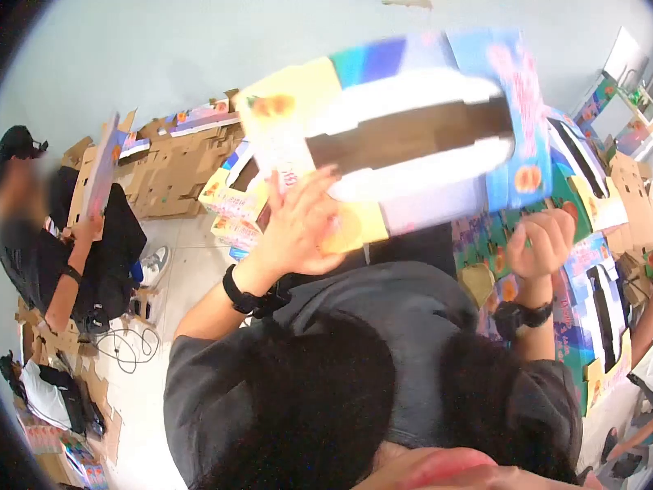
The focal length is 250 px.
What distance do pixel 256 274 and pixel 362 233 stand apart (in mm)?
149

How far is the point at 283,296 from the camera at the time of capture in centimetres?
36.3

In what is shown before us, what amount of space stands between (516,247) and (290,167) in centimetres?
28.4

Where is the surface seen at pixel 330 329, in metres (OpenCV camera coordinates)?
(0.003, 0.104, 0.299)

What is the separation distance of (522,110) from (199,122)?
1.640m

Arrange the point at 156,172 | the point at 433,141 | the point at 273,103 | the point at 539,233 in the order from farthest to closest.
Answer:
the point at 156,172
the point at 433,141
the point at 273,103
the point at 539,233

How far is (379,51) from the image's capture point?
0.713ft

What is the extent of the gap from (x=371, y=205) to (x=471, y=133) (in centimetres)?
22.0

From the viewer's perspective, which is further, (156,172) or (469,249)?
(156,172)

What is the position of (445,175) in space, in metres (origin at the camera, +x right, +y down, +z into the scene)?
(0.147, -0.086, 0.277)

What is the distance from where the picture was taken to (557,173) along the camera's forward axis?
13.59 inches

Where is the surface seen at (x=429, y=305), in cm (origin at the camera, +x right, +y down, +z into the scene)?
(17.3, 10.3, 38.8)

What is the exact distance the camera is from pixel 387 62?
0.223 m

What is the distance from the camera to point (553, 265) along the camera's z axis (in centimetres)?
19.0

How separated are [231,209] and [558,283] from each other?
860 millimetres

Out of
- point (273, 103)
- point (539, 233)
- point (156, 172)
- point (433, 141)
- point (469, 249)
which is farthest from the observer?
point (156, 172)

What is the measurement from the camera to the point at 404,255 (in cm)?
42.5

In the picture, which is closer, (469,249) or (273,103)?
(273,103)

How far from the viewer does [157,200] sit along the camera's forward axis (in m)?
1.160

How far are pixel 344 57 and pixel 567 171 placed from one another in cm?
51.3

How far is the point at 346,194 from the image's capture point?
302mm

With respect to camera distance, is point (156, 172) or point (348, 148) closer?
point (348, 148)

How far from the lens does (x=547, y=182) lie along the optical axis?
0.248m
